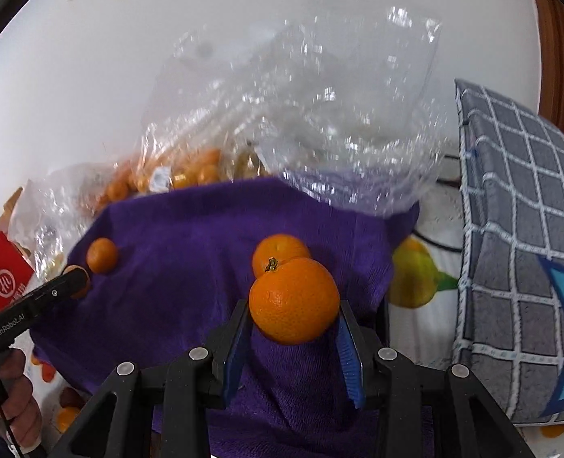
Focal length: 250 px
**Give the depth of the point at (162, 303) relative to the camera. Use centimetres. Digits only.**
18.3

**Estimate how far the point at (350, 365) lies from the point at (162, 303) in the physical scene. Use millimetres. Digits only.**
163

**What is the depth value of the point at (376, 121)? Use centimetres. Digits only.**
18.7

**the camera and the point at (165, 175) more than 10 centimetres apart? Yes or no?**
Yes.

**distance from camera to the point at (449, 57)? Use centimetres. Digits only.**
23.9

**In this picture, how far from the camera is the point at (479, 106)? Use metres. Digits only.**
0.170

